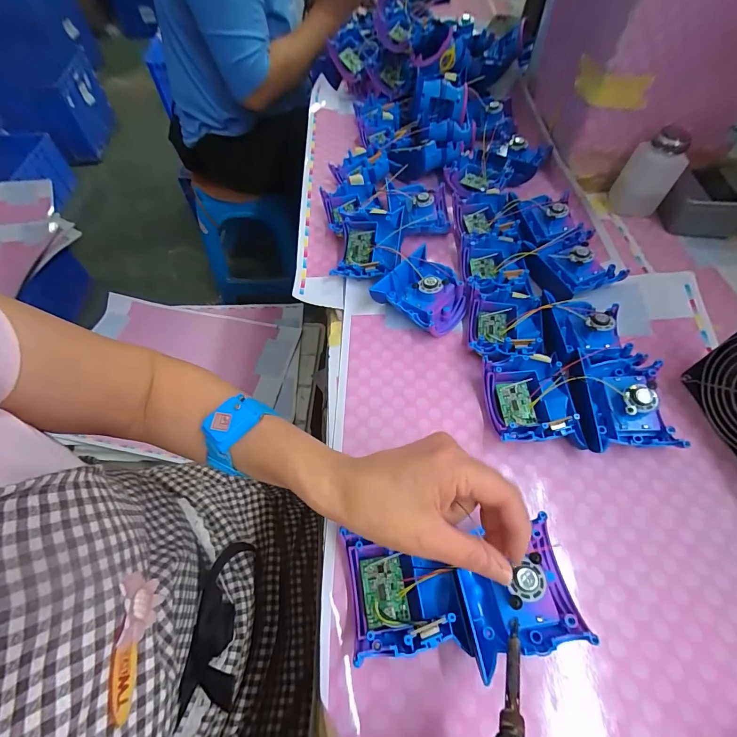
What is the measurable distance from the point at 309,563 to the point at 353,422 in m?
0.231

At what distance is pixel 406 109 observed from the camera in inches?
24.59

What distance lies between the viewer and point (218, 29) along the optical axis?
70.0 centimetres

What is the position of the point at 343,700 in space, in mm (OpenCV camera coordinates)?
(-17, 220, 245)

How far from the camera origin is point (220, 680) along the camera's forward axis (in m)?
0.288

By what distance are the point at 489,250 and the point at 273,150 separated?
2.049 ft

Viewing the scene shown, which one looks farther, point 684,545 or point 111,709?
point 684,545

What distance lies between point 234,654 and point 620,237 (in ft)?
2.221

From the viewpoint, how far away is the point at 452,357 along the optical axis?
402 mm

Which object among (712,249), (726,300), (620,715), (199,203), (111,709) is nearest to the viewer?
(111,709)

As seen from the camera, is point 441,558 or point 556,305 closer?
point 441,558

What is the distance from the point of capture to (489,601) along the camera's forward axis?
0.877 feet

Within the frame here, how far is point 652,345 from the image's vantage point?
1.336 feet

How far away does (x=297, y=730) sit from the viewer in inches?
15.40

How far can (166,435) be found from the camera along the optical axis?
0.981ft

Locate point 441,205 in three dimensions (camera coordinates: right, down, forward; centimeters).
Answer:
(10.2, -22.6, 51.4)

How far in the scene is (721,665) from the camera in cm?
25.7

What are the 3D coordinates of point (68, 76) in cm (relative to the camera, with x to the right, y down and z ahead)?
(-129.5, -126.5, 160.0)

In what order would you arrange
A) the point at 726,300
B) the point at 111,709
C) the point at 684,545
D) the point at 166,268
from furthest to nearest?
the point at 166,268
the point at 726,300
the point at 684,545
the point at 111,709

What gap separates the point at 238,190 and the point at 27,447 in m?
1.011

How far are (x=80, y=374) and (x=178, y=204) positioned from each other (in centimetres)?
161.1

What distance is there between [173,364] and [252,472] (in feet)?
0.390

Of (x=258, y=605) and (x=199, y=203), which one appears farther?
(x=199, y=203)
